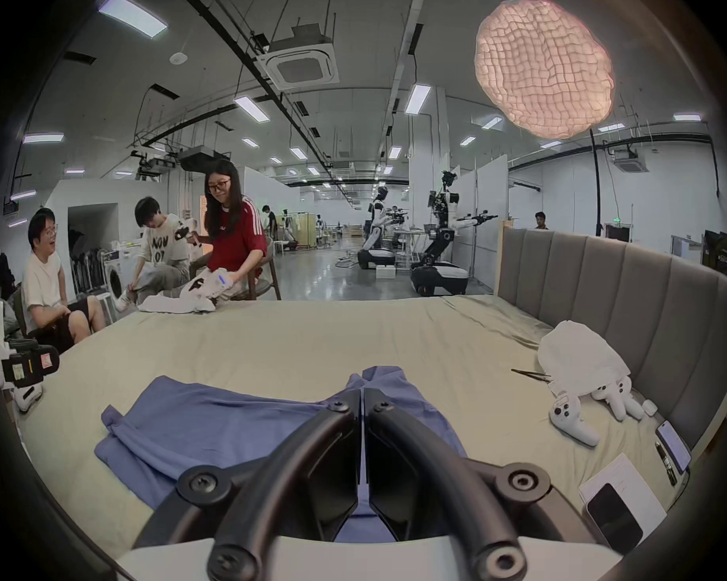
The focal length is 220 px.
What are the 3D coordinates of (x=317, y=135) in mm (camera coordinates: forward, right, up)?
(6248, -1543, 5196)

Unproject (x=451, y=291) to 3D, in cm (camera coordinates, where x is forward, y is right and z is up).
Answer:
(247.5, 101.6, -1.4)

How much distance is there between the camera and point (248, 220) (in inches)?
44.95

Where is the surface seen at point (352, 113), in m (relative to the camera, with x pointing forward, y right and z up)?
(5.335, -0.363, 5.282)

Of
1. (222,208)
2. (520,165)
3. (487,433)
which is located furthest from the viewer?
(520,165)

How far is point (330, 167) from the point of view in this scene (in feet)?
22.56

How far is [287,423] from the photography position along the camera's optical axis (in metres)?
0.33

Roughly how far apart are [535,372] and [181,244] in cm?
211.4

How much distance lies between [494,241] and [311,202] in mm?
6199

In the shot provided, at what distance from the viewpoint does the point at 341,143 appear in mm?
6614

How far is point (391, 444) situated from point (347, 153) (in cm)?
831.5

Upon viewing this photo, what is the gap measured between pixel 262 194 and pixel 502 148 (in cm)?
813.8

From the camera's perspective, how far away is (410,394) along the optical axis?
39.6cm

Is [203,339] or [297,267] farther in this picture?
[297,267]

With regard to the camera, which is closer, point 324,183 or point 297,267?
point 297,267

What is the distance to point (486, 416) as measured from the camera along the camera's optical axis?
333mm

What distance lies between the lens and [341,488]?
6.9 cm

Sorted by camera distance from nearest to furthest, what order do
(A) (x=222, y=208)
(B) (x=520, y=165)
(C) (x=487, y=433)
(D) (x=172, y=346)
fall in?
(C) (x=487, y=433), (D) (x=172, y=346), (A) (x=222, y=208), (B) (x=520, y=165)

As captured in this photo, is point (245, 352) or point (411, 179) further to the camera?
point (411, 179)

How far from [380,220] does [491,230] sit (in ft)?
6.36

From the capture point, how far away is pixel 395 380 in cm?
42.2

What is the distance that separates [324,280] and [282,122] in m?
5.32

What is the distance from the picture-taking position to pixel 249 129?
5.17 metres
